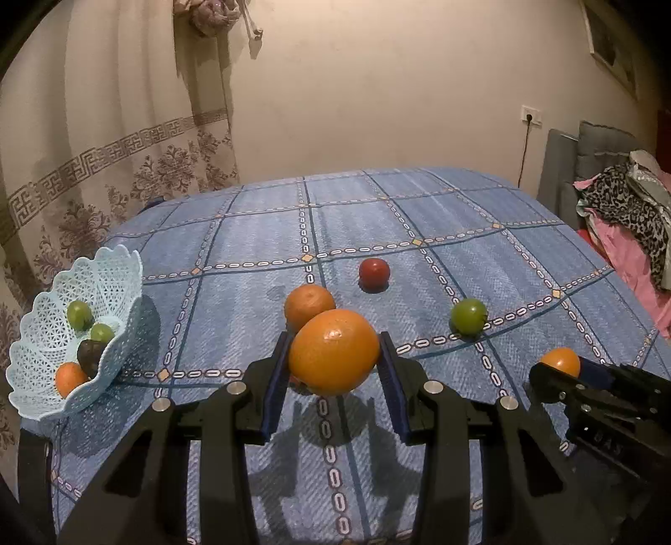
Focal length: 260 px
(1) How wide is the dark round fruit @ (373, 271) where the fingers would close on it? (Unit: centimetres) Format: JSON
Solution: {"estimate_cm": 3}
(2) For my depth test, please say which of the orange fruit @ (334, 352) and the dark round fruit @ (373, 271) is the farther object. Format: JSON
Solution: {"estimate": "dark round fruit"}
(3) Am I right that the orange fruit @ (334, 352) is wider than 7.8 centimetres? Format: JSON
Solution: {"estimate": false}
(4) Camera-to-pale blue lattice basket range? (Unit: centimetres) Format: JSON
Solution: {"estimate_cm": 22}
